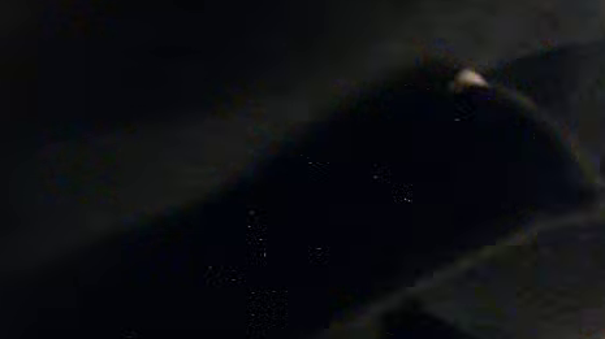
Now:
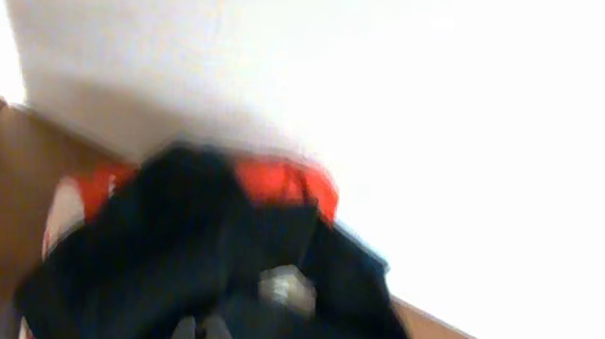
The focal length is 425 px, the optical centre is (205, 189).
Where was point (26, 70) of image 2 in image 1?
out of view
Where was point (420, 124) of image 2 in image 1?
out of view
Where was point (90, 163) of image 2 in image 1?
out of view
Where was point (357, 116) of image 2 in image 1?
out of view
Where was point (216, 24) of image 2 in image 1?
out of view
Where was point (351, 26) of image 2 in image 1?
out of view
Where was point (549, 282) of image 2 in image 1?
out of view
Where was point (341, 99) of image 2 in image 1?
out of view
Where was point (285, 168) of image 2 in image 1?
out of view
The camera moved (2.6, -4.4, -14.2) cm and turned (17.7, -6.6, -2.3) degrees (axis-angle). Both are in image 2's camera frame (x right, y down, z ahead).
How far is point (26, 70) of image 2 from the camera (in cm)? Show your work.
In image 1: out of view, so can't triangulate
Depth ≈ 41.2 cm
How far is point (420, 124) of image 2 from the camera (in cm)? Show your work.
In image 1: out of view, so can't triangulate
Depth ≈ 27.2 cm
